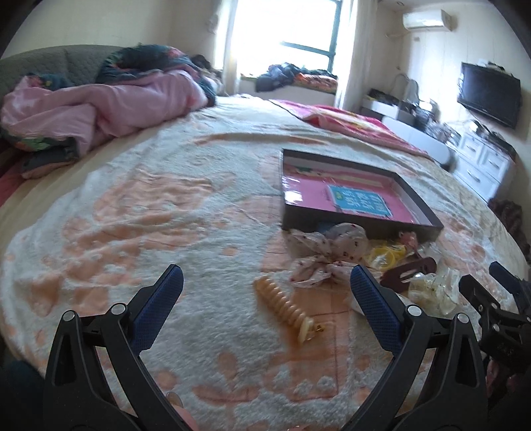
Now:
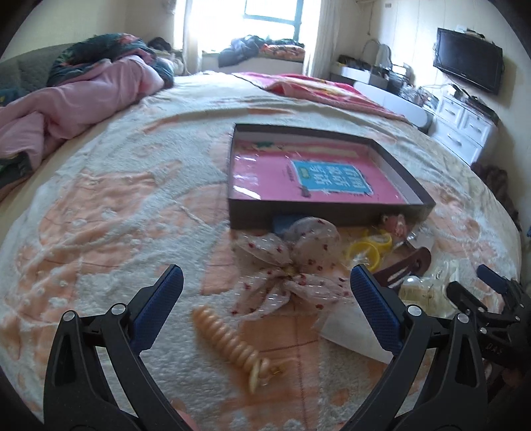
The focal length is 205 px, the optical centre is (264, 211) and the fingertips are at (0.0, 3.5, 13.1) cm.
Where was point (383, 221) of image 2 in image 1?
[399, 236]
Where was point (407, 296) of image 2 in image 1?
[416, 289]
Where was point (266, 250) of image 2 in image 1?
[315, 241]
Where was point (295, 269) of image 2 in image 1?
[332, 259]
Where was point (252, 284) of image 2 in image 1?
[304, 263]
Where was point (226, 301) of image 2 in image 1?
[281, 277]
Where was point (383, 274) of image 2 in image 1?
[396, 270]
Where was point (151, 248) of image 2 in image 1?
[217, 235]
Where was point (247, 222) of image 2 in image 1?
[297, 224]
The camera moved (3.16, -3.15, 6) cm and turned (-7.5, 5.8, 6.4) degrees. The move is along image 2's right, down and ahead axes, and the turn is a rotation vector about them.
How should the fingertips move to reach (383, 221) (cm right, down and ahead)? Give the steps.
Same point in image 1: (399, 236)
Lens distortion: significant, but it mostly cancels in the depth
With the camera's turn undone = (399, 236) rotated by (7.5, -5.8, -6.4) degrees = (371, 195)
Disparity in y = 195 - 221 = -26 px
Pixels from centre = 195 - 211 = -16 px
Depth = (focal length * move down - pixels from centre * move ahead) / disparity = (205 * (-3.15) - (-16) * 6) / (-26) = (-645.75 - (-96)) / (-26) = -549.75 / (-26) = 21.1 cm
Right of the camera: about 13.9 cm
Down from the camera: about 1.2 cm
Offset = (right, down, depth) - fingertips = (13.9, 1.2, 21.1) - (0.0, 3.5, 13.1) = (13.9, -2.3, 8.0) cm
Would closing now pinch that exact spot? no
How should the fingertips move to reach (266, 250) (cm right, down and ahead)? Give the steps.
Same point in image 1: (315, 241)
Lens distortion: small
With the camera's turn undone = (315, 241) rotated by (7.5, -5.8, -6.4) degrees = (295, 209)
Disparity in y = 209 - 250 = -41 px
Pixels from centre = 209 - 211 = -2 px
Depth = (focal length * move down - pixels from centre * move ahead) / disparity = (205 * (-3.15) - (-2) * 6) / (-41) = (-645.75 - (-12)) / (-41) = -633.75 / (-41) = 15.5 cm
Right of the camera = (x - centre x) * depth / focal length = (266 - 264) * 15.5 / 205 = 0.2 cm
Down from the camera = (y - centre y) * depth / focal length = (250 - 211) * 15.5 / 205 = 2.9 cm
Offset = (right, down, depth) - fingertips = (0.2, 2.9, 15.5) - (0.0, 3.5, 13.1) = (0.2, -0.6, 2.4) cm
Would closing now pinch that exact spot? no
